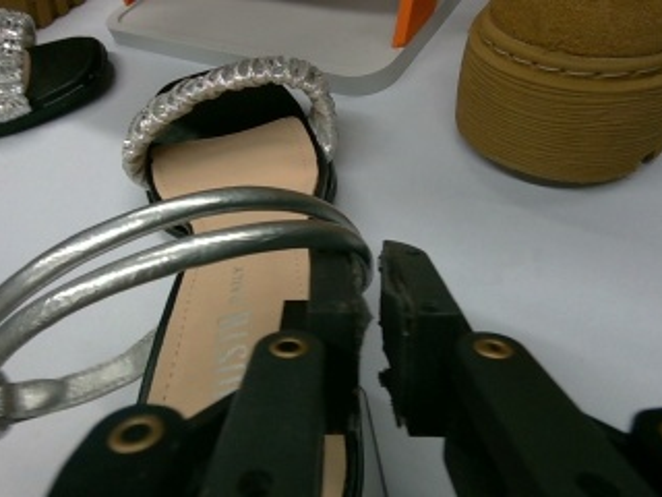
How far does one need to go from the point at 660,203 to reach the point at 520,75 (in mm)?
73

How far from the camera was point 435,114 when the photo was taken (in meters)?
0.220

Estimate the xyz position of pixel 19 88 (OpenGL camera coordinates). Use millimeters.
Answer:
(-188, 97, -267)

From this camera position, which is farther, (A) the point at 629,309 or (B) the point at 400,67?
(B) the point at 400,67

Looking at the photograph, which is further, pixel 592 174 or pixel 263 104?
pixel 263 104

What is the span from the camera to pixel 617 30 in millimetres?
138

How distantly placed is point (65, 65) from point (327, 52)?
0.573 ft

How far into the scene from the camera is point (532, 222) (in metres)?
0.175

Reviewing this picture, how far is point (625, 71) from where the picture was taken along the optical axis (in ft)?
0.475

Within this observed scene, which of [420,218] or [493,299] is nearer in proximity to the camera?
[493,299]

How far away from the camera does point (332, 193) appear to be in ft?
0.641

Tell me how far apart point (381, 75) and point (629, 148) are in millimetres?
120

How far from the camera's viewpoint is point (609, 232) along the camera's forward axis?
16.6 centimetres

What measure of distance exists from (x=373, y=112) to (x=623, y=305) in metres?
0.141

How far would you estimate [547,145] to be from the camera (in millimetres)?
166

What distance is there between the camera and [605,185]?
17.9 cm

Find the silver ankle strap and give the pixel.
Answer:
[145,253]

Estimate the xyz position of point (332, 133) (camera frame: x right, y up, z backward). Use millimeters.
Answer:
(0, 51, -199)
